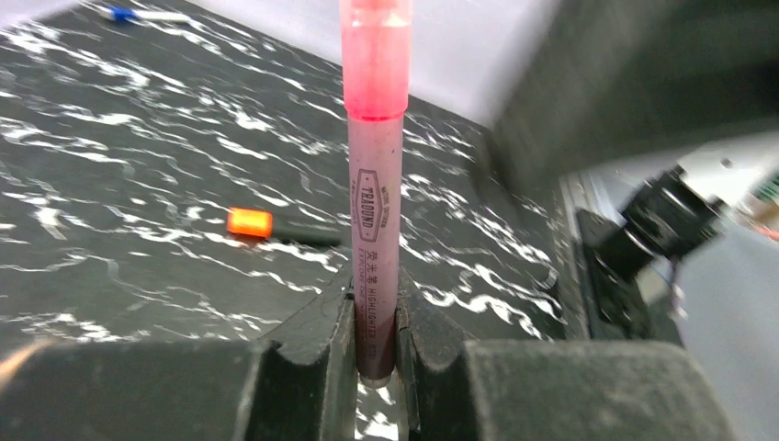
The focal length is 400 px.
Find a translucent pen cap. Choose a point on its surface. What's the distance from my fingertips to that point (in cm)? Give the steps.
Where the fingertips would meet: at (375, 271), depth ≈ 14.9 cm
Translucent pen cap: at (374, 18), depth ≈ 6.4 cm
Ahead = object depth − fingertip depth = 6.4 − 14.9 = -8.5 cm
Right of the fingertips ≈ 0.1 cm
Down from the fingertips ≈ -5.1 cm
Distance = √(ahead² + right² + down²) = √((-8.5)² + 0.1² + (-5.1)²) = 9.9 cm
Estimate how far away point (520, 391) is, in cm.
3.1
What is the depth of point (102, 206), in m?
0.34
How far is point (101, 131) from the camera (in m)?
0.39
